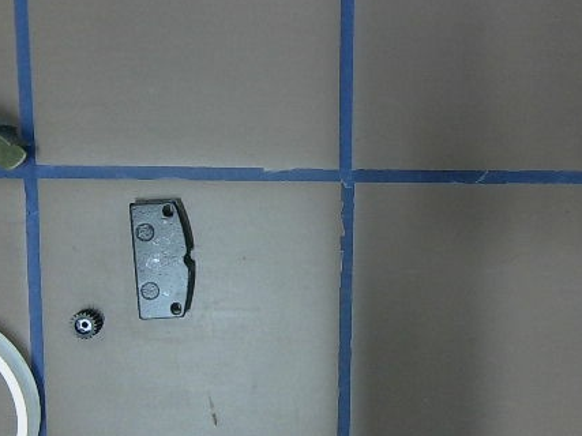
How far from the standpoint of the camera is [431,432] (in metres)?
0.493

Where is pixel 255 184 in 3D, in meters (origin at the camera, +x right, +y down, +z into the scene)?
(-0.027, -0.025, 0.485)

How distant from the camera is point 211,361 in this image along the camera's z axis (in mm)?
499

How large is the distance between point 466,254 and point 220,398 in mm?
225

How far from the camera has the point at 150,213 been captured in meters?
0.482

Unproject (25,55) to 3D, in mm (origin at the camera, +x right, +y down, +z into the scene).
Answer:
(-195, -120, 488)

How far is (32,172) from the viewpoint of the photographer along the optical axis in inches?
19.46

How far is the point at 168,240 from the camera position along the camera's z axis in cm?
48.3

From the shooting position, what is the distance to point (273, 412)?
19.64 inches

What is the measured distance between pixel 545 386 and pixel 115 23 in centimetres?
43.1

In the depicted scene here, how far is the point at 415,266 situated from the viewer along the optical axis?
48.3 cm

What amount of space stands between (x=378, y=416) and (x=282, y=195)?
19.1 centimetres

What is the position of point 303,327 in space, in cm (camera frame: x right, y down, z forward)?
(1.0, 8.6, 49.2)

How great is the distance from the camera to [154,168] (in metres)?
0.489

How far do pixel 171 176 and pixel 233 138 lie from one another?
0.183ft

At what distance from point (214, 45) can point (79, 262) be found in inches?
7.65

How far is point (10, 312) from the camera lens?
50.5 cm

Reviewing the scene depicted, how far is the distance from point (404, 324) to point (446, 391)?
0.211 ft

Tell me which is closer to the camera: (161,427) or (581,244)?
(581,244)
